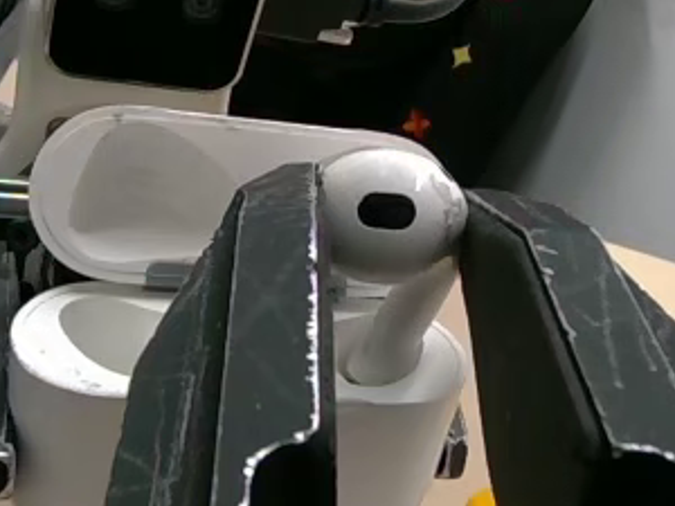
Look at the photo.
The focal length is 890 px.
When you look at this photo, can you tell me which of the two, the spot at <376, 394> or the spot at <86, 241>, is positioned farther away from the camera that took it?
(A) the spot at <86, 241>
(B) the spot at <376, 394>
=> (A) the spot at <86, 241>
how far away is the spot at <246, 363> from the camera in this shot
(A) 19 mm
(B) 43 mm
(C) 29 mm
(D) 64 mm
=> (D) 64 mm
How far into the scene is the spot at <228, 241>, counting from the camera?
(A) 53 mm
(B) 79 mm
=> (B) 79 mm
does the spot at <345, 214> sit further than 50 mm away from the lens
(A) No
(B) Yes
=> (B) Yes
